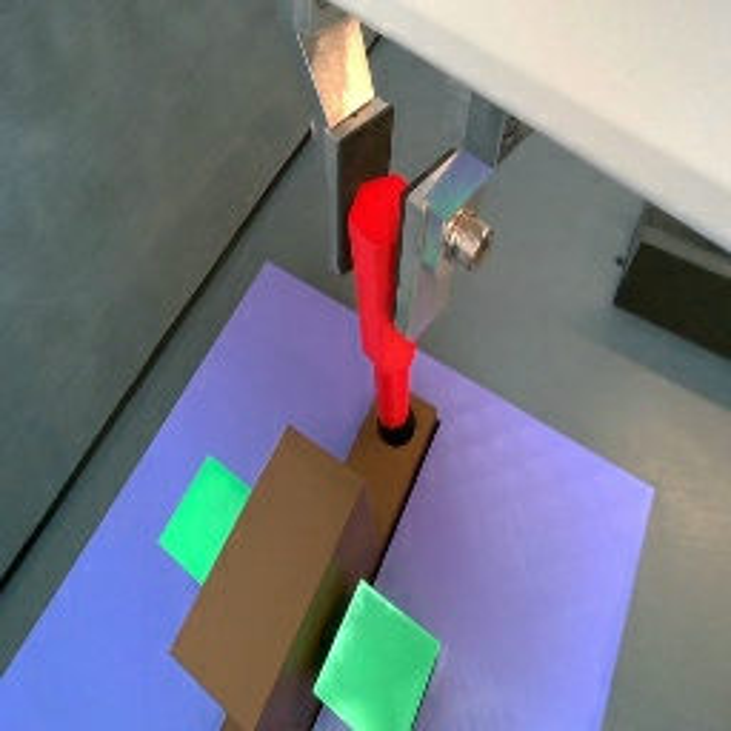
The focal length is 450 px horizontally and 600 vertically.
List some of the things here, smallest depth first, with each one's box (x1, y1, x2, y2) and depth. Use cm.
- brown block: [171, 428, 377, 731], 12.5 cm
- green block: [314, 583, 440, 731], 14.0 cm
- green block: [157, 457, 251, 585], 16.8 cm
- purple board: [0, 266, 651, 731], 20.3 cm
- brown block: [346, 394, 437, 577], 21.2 cm

